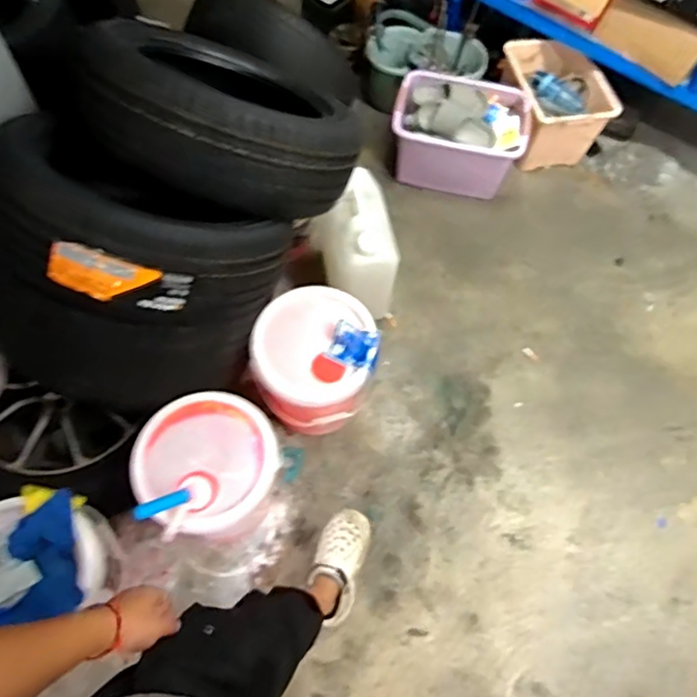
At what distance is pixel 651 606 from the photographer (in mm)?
1488

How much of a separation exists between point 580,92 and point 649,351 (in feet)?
3.17

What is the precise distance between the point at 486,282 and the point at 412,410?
0.54m

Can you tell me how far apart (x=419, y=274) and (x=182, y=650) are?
139.2 cm

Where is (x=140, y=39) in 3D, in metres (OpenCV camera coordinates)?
(-0.431, -0.643, 1.163)

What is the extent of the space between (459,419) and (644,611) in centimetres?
68.7

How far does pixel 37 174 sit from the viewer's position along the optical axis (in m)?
1.10

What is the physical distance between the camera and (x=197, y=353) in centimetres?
126.9

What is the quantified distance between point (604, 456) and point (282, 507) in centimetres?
94.7

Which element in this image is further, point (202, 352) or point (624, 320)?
point (624, 320)

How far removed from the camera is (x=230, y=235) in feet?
3.58

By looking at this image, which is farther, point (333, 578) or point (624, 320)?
point (624, 320)

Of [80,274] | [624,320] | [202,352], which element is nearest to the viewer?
[80,274]

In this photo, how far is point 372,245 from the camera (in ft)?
4.80

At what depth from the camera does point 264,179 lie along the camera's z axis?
112.9cm

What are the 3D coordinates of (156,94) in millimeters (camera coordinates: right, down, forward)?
(-343, -455, 1001)

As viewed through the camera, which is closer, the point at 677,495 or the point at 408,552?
the point at 408,552

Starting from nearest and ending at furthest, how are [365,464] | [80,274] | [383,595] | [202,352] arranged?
[80,274] → [202,352] → [383,595] → [365,464]

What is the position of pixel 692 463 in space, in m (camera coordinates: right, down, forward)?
(1.017, 0.339, 1.655)

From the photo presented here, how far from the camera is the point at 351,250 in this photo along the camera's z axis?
1446 mm

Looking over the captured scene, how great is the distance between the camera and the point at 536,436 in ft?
5.45

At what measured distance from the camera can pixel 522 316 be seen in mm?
1812

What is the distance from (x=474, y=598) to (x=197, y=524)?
29.64 inches
